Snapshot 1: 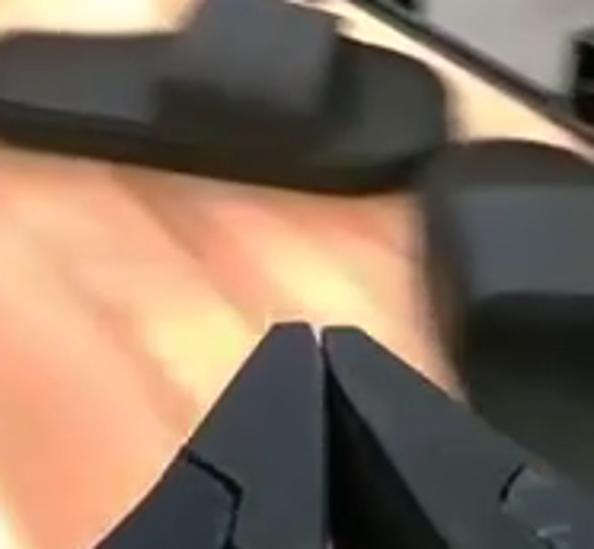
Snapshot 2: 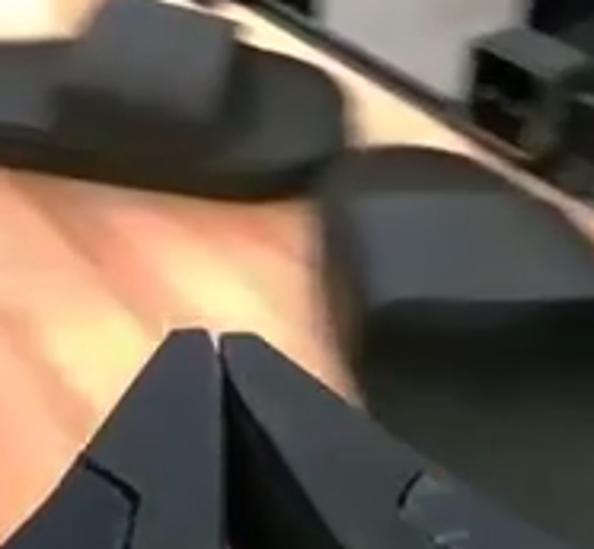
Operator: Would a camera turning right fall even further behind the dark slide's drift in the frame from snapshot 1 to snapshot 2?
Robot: yes
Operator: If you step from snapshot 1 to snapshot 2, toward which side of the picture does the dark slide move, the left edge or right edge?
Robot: left edge
